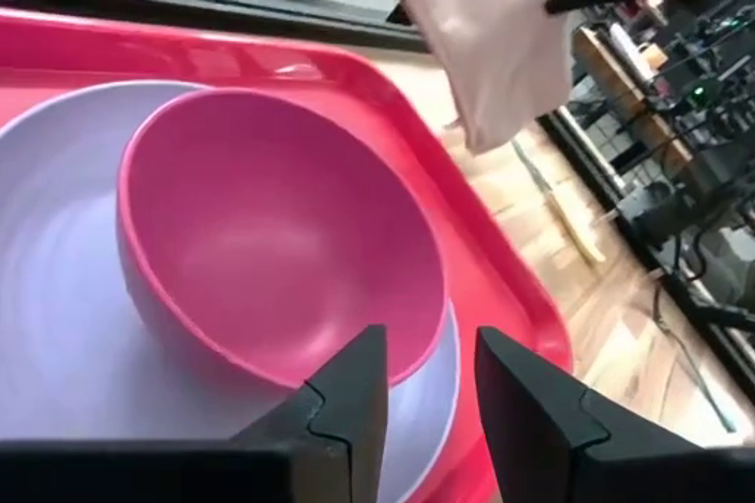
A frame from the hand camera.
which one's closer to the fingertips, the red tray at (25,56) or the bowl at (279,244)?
bowl
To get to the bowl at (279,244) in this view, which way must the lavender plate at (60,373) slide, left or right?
right
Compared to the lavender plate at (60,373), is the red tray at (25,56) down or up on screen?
up
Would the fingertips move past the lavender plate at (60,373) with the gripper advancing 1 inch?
No
